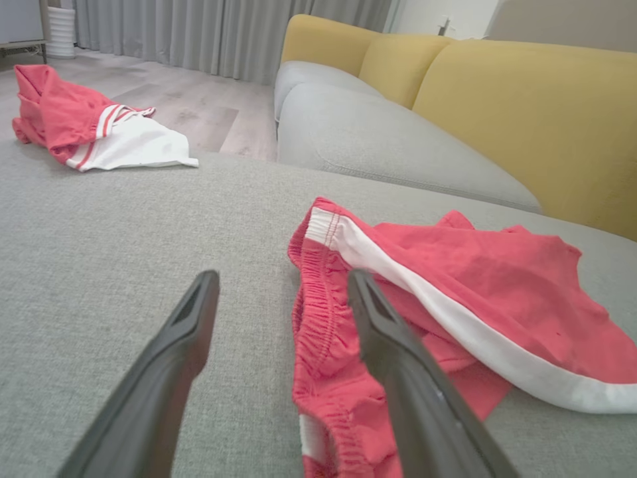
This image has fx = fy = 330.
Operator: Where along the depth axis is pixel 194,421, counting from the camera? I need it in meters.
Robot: approximately 0.145 meters
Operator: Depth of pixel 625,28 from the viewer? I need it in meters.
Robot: approximately 1.047 meters
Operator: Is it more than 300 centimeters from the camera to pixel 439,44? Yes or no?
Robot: no
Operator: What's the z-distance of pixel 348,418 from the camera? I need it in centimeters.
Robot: approximately 13.7 centimeters
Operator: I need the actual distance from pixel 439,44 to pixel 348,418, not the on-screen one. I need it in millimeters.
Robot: approximately 1847 millimeters
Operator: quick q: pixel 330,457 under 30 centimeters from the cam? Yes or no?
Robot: yes
